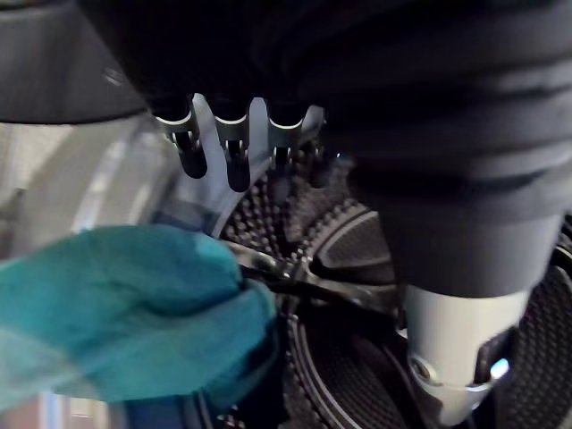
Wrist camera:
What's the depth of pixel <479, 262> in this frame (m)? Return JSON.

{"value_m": 0.062}

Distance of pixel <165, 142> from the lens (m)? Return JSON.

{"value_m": 0.216}

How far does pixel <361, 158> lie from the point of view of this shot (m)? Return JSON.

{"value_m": 0.065}

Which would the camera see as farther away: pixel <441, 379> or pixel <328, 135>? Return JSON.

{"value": "pixel <441, 379>"}

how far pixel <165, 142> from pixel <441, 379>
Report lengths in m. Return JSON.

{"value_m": 0.230}

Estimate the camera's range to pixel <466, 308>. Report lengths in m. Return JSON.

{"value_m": 0.073}

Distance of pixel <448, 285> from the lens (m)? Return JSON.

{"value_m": 0.071}

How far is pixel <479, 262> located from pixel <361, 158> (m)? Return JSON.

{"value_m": 0.036}

